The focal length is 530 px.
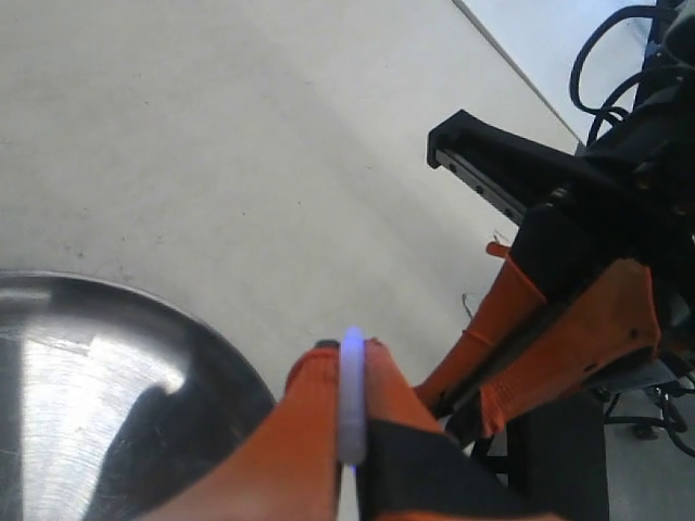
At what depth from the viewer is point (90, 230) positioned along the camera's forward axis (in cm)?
27.8

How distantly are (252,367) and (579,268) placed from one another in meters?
0.18

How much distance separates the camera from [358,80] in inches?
18.00

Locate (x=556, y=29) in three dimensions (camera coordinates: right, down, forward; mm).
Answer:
(305, -298, 781)

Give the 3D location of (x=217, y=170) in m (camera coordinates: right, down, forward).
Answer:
(-0.080, -0.041, 0.336)

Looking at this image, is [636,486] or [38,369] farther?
[636,486]

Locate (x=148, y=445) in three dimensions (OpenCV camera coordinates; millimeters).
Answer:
(-92, 98, 251)

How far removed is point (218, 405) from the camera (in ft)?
0.90

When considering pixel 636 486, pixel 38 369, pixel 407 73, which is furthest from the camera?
pixel 636 486

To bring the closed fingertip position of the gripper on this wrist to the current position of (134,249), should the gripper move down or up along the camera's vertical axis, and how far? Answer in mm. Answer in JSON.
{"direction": "up", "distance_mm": 25}

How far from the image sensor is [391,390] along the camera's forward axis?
0.09 metres

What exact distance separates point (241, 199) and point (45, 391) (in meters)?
0.15

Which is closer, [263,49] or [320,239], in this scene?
[320,239]

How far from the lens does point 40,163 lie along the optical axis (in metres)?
0.28

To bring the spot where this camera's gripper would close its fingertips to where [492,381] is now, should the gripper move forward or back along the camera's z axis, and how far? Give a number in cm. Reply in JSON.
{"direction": "forward", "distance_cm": 7.3}

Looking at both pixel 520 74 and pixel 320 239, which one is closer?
pixel 320 239

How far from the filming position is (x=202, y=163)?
1.090ft

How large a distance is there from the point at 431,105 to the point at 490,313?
349 mm

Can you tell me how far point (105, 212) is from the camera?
286 millimetres

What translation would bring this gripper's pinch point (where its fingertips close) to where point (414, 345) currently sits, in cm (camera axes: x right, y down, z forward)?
(4.6, 4.4, 25.0)

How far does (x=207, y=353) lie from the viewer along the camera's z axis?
0.908 feet

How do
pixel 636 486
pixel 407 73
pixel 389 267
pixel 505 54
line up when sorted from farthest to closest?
pixel 636 486
pixel 505 54
pixel 407 73
pixel 389 267

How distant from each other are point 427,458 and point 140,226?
0.837 feet

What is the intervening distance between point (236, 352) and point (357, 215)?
148 mm

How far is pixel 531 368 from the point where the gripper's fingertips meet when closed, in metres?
0.10

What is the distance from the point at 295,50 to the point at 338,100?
0.168ft

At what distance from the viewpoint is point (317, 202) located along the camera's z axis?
1.225 feet
